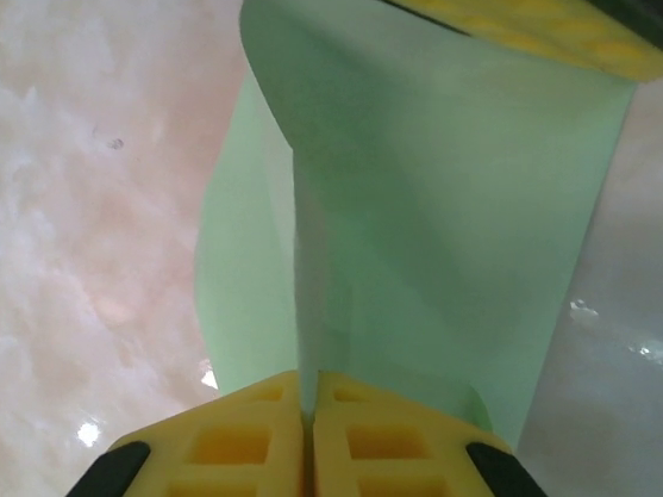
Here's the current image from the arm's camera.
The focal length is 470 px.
Looking at the wrist feed, should the fingers be moved up or down to point at the thin mint-green paper sheet at pixel (429,223)? Tell me briefly.
Answer:
Nudge it up.
Quick one: is the thin mint-green paper sheet at pixel (429,223) leftward of the tool tip?
Answer:
No.
How far past the fingertips, in the pointing direction, is the thin mint-green paper sheet at pixel (429,223)? Tell me briefly.
Answer:
That'd be 22 mm.
